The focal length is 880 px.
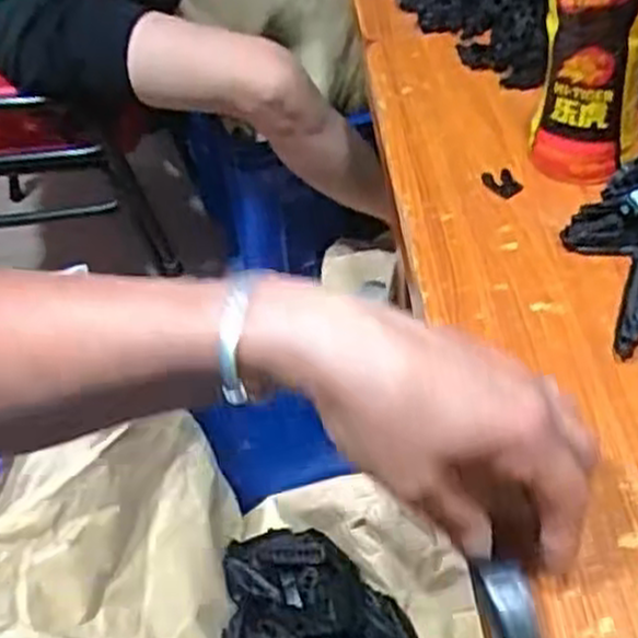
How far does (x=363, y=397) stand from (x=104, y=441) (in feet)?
1.793

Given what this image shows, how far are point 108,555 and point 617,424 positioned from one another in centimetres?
55.2

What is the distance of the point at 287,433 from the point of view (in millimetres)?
965

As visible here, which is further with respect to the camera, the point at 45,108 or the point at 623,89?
the point at 45,108

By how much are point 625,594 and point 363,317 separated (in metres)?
0.184

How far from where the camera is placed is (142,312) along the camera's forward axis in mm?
355

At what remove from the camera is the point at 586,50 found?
54.7cm

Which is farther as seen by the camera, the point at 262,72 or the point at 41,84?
the point at 41,84

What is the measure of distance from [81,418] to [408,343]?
0.145 m

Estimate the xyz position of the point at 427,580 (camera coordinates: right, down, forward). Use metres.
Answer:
(0.112, 0.270, 0.898)

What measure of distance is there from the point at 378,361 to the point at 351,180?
747 mm

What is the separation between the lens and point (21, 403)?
362 mm

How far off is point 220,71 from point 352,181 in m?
0.197

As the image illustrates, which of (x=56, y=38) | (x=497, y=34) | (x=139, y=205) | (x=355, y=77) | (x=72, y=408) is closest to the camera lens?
(x=72, y=408)

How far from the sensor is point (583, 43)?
54.6cm

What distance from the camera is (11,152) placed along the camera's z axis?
4.042ft

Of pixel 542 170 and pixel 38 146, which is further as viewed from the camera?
pixel 38 146

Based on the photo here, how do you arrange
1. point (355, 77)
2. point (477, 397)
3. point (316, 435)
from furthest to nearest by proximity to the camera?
point (355, 77) > point (316, 435) > point (477, 397)

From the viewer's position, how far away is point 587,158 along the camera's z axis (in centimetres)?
59.0

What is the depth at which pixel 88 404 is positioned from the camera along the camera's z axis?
0.360m

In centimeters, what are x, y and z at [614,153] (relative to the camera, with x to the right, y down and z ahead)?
(19.4, -10.8, 58.5)

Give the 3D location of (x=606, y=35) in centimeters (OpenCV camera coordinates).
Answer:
(17.1, -16.8, 53.5)

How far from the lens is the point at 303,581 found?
94.5 cm
